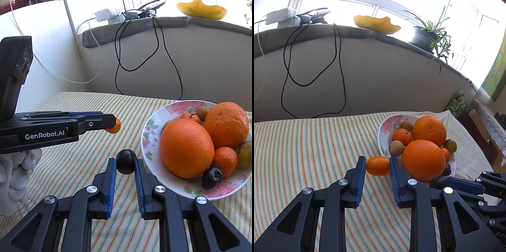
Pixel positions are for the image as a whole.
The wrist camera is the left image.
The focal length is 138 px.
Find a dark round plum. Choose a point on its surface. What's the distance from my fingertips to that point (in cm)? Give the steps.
Where the fingertips would meet: pixel (124, 166), depth: about 12.9 cm
Dark round plum: pixel (126, 164), depth: about 11.8 cm
Forward = object depth - fingertip depth = 11.8 - 12.9 = -1.1 cm
Right of the fingertips: about 0.2 cm
Down from the fingertips: about -0.4 cm
Total distance = sqrt(forward^2 + right^2 + down^2) = sqrt((-1.1)^2 + 0.2^2 + (-0.4)^2) = 1.2 cm
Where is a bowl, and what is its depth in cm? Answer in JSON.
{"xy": [148, 130], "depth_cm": 19.9}
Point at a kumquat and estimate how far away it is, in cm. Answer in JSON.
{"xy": [117, 127], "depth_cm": 17.2}
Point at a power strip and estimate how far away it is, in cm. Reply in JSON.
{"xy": [105, 15], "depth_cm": 39.7}
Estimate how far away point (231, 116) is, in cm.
13.2
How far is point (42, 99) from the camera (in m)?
0.437
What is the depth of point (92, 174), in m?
0.196
